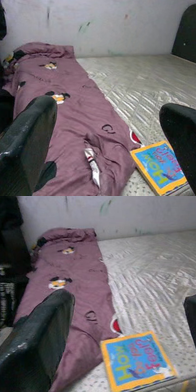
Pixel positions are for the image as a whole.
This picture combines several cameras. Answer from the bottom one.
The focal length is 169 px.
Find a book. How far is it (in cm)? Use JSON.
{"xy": [137, 360], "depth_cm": 49.5}
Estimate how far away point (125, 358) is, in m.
0.50
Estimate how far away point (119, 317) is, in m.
0.66
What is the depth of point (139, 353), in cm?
51.4
